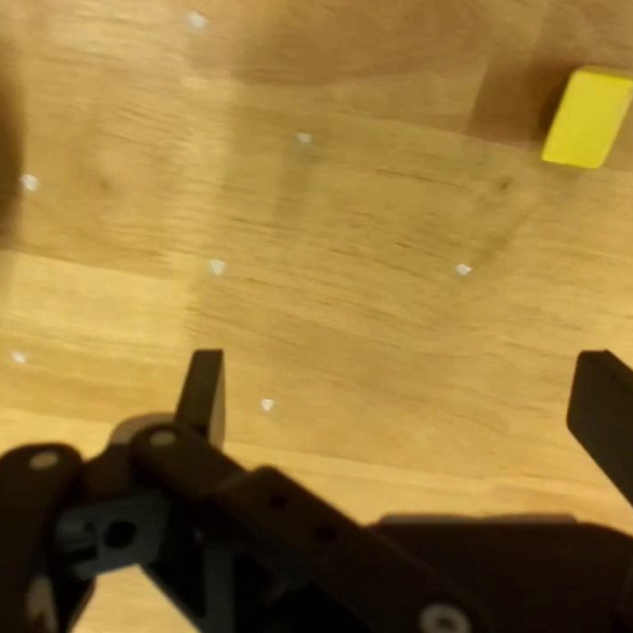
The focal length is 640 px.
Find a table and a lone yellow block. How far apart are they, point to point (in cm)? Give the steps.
Table: at (356, 290), depth ~ 25.4 cm
Lone yellow block: at (589, 116), depth ~ 20.2 cm
Difference in the image plane ~ 8.5 cm
Depth difference = 25.4 - 20.2 = 5.2 cm
Straight-line distance = sqrt(difference in the image plane**2 + depth difference**2) = sqrt(8.5**2 + 5.2**2) = 10.0 cm
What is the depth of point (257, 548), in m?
0.09
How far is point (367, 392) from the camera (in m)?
0.28
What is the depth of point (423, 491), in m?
0.31
